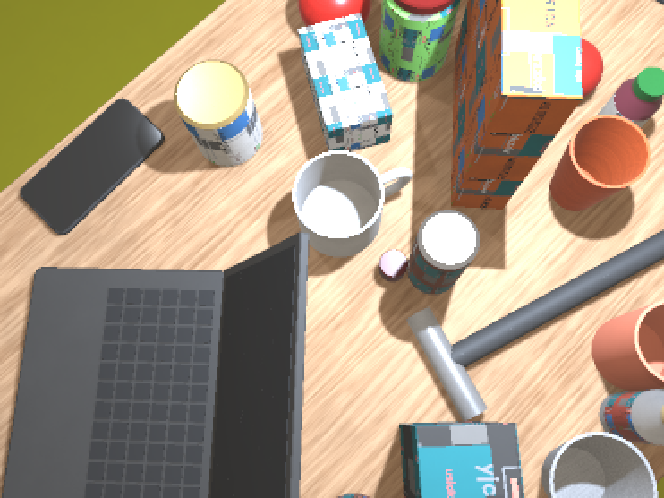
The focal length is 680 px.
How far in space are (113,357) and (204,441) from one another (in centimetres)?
12.6

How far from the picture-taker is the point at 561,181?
68.0 cm

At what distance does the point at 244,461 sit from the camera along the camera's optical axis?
1.928ft

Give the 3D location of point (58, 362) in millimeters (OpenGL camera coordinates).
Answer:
(-278, -115, -693)

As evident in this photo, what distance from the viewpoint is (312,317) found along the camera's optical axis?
2.321ft

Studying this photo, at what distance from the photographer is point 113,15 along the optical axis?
1.81m

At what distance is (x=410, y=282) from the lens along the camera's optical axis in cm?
70.7

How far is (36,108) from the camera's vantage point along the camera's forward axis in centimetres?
174.8

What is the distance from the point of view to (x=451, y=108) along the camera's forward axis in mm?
757

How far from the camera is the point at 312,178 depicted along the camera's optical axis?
27.55 inches

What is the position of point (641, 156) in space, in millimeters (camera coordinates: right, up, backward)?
(285, 85, -635)

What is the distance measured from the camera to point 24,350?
69.7 centimetres

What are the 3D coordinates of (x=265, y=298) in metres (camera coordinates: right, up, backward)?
(-0.058, -0.042, -0.594)
